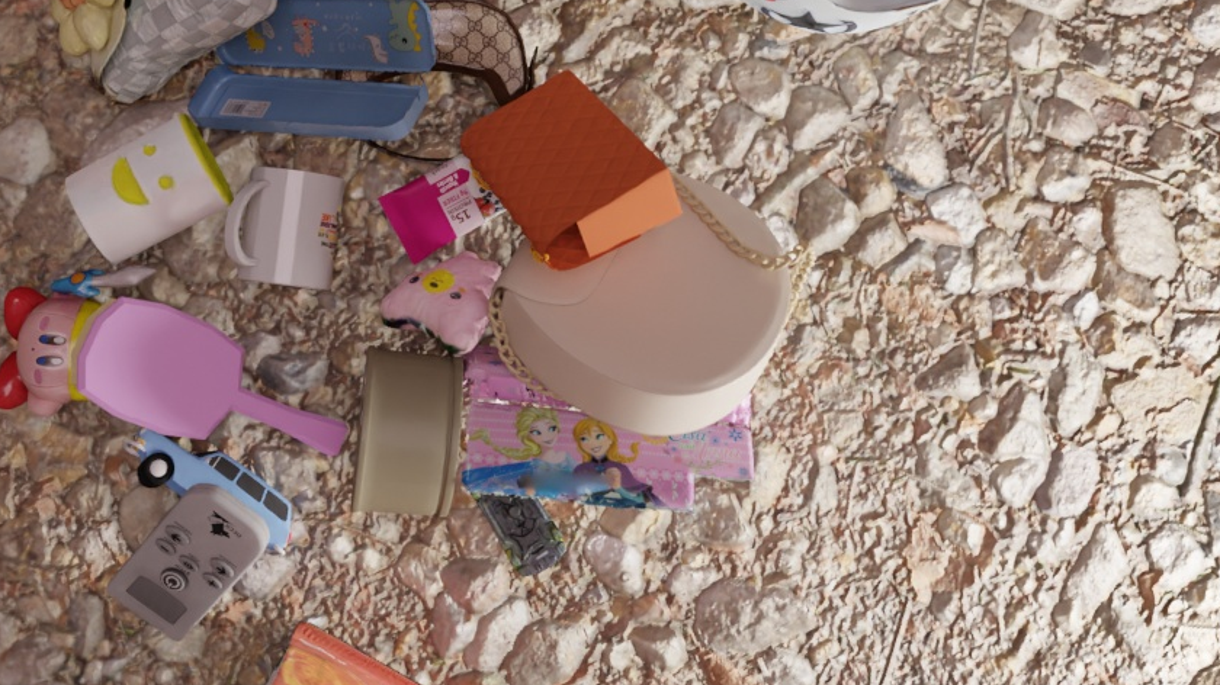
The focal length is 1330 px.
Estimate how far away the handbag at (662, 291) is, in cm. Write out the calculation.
Edges: (496, 307), (793, 307)
Actual size ≈ 22.9 cm
Size in the image = 793 - 496 = 297 px
Depth = focal length · actual size / size in the image = 1330 · 22.9 / 297 = 102.5 cm
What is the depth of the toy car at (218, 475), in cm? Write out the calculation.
Edges: (131, 446), (290, 532)
Actual size ≈ 14.3 cm
Size in the image = √((290 - 131)² + (532 - 446)²) = 181 px
Depth = focal length · actual size / size in the image = 1330 · 14.3 / 181 = 105.1 cm
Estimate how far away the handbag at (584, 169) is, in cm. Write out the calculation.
Edges: (521, 94), (625, 244)
Actual size ≈ 13.8 cm
Size in the image = √((625 - 521)² + (244 - 94)²) = 183 px
Depth = focal length · actual size / size in the image = 1330 · 13.8 / 183 = 100.3 cm
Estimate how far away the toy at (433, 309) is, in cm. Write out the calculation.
Edges: (387, 293), (485, 334)
Actual size ≈ 8.6 cm
Size in the image = √((485 - 387)² + (334 - 293)²) = 106 px
Depth = focal length · actual size / size in the image = 1330 · 8.6 / 106 = 107.9 cm
